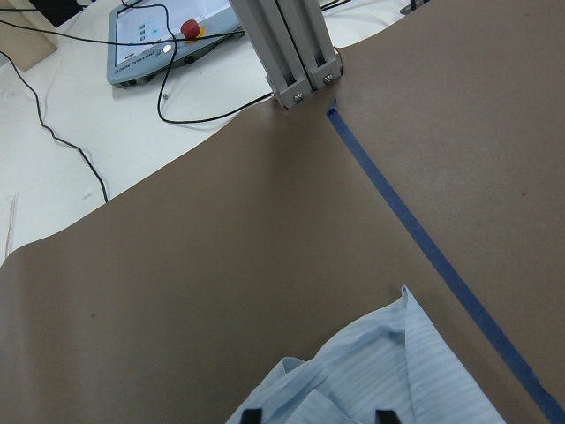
Q: So how much further back is point (232, 263) than point (525, 379), then?
1. 10.6 cm 2. 20.2 cm
A: 1
Q: So how much further back is point (57, 318) than point (216, 327), then?
1. 6.1 cm 2. 13.4 cm
A: 1
Q: Checking: how far is point (496, 84) from point (57, 318)?
1. 9.7 cm 2. 20.6 cm 3. 43.6 cm 4. 92.5 cm
A: 3
Q: How far is point (168, 264) from where the picture was taken?
1. 36.3 cm 2. 116.8 cm 3. 20.3 cm 4. 65.2 cm
A: 1
